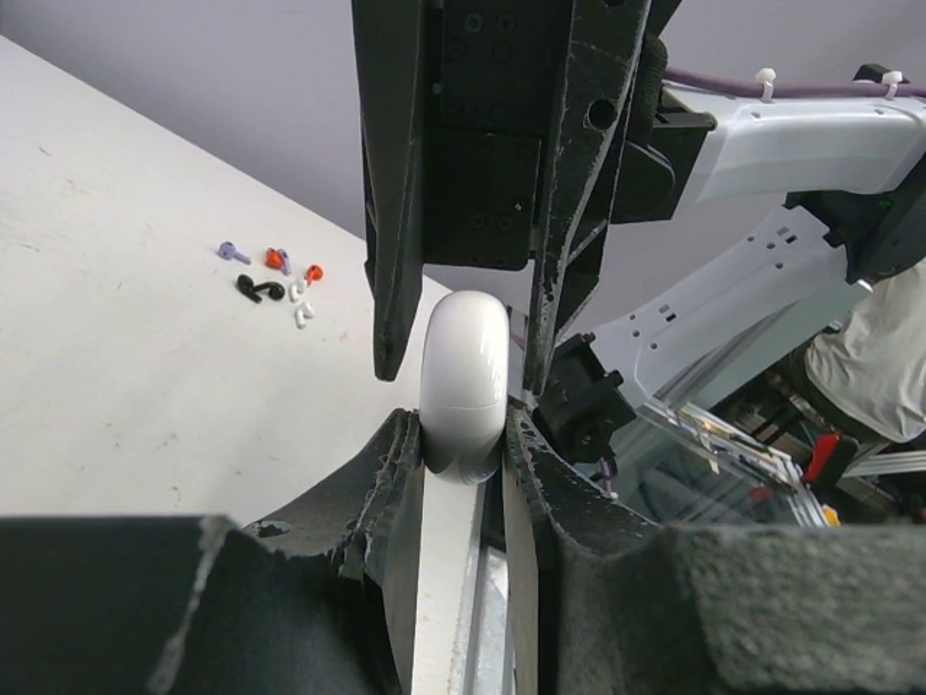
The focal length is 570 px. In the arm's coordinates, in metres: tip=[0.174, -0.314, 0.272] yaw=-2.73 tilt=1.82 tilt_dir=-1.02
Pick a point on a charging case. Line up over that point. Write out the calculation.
Charging case: pixel (466, 364)
Spot straight below the gripper: below the picture
Offset right in the picture ≈ -0.013 m
Offset up in the picture ≈ -0.012 m, after correcting for the viewing angle (in raw pixels, the point is above the landing spot)
Picture right, in the arm's axes = (cos(yaw), sin(yaw)) = (cos(-2.73), sin(-2.73)) = (-0.916, -0.400)
Picture up, in the arm's axes = (-sin(yaw), cos(yaw)) = (0.400, -0.916)
Move = offset right × picture right + offset up × picture up = -0.013 × (-0.916, -0.400) + (-0.012) × (0.400, -0.916) = (0.007, 0.016) m
Target = tip + move = (0.174, -0.314) + (0.007, 0.016) = (0.181, -0.298) m
Distance to move = √(0.007² + 0.016²) = 0.017 m
Lined up already (within 0.02 m)? 0.017 < 0.02, so yes
